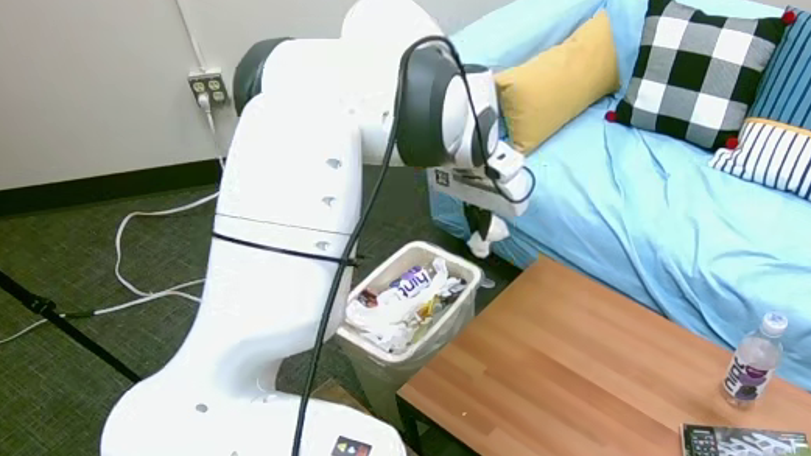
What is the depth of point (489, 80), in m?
0.94
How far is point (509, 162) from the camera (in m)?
1.03
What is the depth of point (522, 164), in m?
1.03
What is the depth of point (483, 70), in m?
0.94
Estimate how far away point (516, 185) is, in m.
1.03
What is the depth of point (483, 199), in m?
1.10
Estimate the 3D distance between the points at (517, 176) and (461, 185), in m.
0.14
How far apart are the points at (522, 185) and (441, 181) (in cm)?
18.4
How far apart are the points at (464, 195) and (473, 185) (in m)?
0.04
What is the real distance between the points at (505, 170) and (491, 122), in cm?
12.3
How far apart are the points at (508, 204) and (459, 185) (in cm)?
10.8
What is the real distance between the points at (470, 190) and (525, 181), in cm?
11.7
